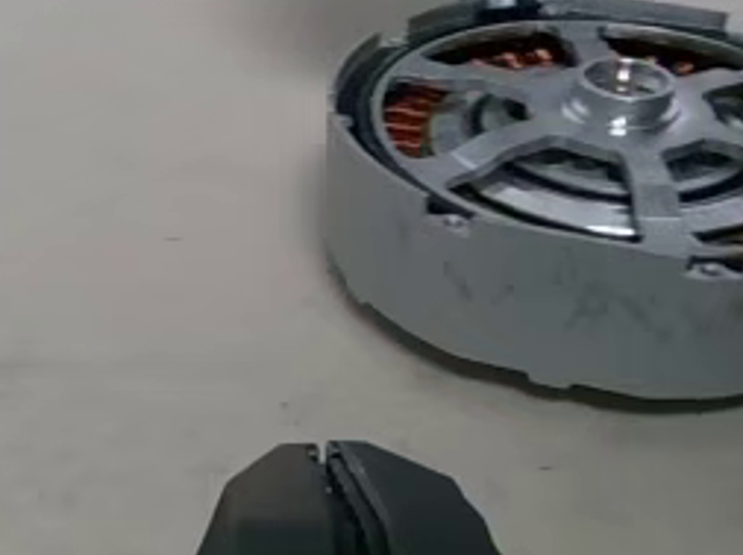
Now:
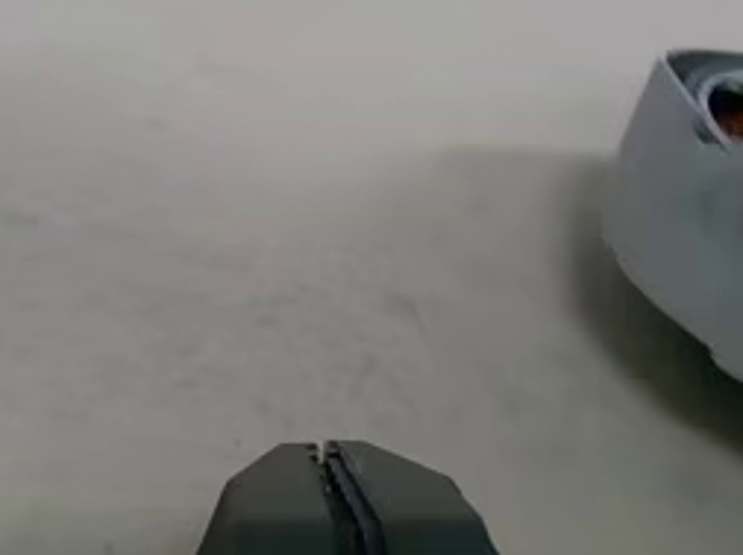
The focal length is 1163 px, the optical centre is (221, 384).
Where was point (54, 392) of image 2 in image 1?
[105, 535]
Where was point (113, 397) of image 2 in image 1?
[160, 530]
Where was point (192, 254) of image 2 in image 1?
[217, 368]
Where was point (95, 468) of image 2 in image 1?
out of view
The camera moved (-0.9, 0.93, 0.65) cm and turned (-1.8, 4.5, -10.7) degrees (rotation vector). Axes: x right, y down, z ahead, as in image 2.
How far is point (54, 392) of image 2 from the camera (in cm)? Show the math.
In image 1: (105, 535)
Lens distortion: small
With the camera's turn undone = (105, 535) rotated by (1.8, -4.5, 10.7) degrees = (-10, 467)
Shift in y = 467 − 392 = 75 px
Pixels from centre = 467 − 384 = 83 px
Depth = (focal length × move down − pixels from centre × move ahead) ÷ shift = (1163 × 0.93 − 83 × 0.65) ÷ 75 = (1081.59 − 53.95) ÷ 75 = 1027.64 ÷ 75 = 13.7 cm
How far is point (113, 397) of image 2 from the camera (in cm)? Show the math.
In image 1: (160, 530)
Lens distortion: small
With the camera's turn undone = (160, 530) rotated by (1.8, -4.5, 10.7) degrees = (46, 472)
Shift in y = 472 − 397 = 75 px
Pixels from centre = 472 − 384 = 88 px
Depth = (focal length × move down − pixels from centre × move ahead) ÷ shift = (1163 × 0.93 − 88 × 0.65) ÷ 75 = (1081.59 − 57.2) ÷ 75 = 1024.39 ÷ 75 = 13.7 cm
